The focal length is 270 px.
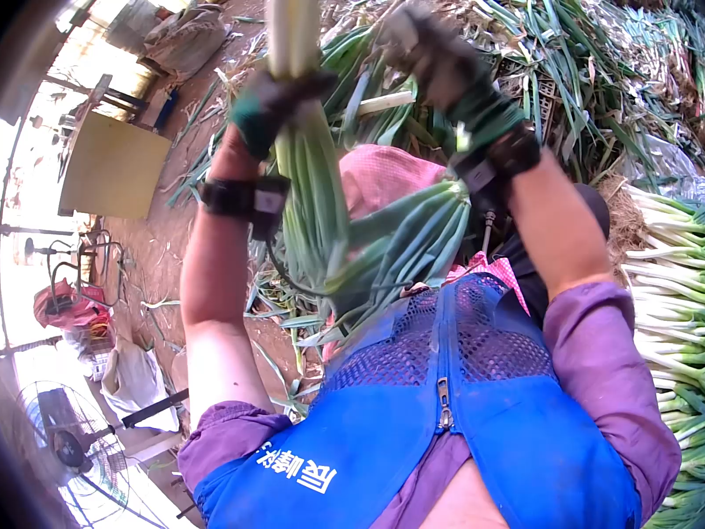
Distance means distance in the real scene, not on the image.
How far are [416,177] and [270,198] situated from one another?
0.315 meters

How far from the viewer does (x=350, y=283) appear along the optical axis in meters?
0.413

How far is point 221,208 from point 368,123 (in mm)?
474

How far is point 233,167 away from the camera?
9.40 inches

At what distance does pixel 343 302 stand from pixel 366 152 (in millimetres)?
257

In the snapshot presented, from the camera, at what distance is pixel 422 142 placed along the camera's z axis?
0.618 metres

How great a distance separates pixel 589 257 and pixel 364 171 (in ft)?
1.169

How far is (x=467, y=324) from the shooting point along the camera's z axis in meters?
0.251

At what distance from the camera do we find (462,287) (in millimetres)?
379

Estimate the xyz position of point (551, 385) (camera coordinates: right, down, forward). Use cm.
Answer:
(16.1, 10.0, 16.2)

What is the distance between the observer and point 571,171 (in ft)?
2.260

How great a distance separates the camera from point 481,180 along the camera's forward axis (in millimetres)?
225

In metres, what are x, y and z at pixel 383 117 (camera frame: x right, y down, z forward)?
(0.066, -0.351, 0.577)

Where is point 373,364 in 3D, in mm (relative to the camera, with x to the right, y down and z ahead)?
(18, 91, 235)

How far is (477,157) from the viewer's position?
8.46 inches

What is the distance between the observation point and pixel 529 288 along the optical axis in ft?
1.315

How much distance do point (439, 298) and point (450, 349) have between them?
15.3 centimetres
